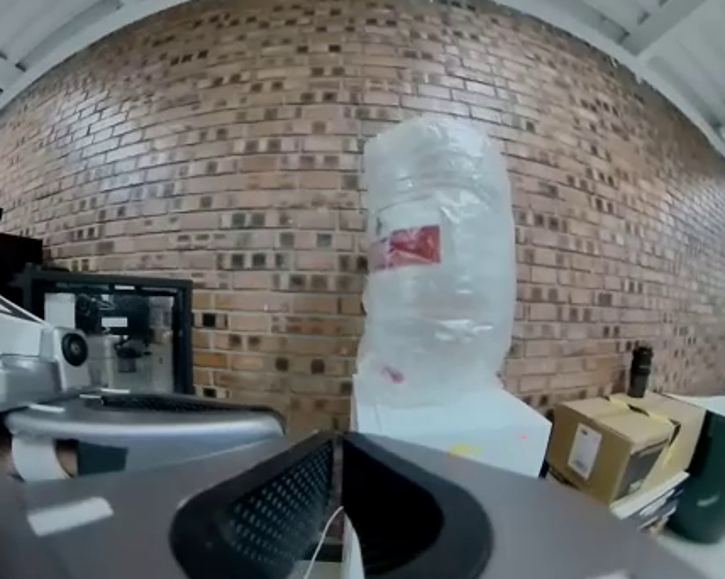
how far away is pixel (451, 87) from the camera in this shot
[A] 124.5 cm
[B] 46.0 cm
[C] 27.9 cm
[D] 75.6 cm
D
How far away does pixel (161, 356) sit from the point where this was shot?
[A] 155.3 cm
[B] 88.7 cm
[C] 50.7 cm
C
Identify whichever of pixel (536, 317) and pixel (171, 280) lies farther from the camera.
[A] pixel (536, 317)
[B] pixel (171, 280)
A
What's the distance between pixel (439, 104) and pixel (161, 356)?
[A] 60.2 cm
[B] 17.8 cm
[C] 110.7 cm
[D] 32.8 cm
C
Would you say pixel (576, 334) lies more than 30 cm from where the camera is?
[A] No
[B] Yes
B
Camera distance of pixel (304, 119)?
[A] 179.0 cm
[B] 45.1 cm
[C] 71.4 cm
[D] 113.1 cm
C
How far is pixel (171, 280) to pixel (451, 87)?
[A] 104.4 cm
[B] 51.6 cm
A
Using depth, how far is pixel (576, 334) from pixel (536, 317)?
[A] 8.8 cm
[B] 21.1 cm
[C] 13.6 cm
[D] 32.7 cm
B
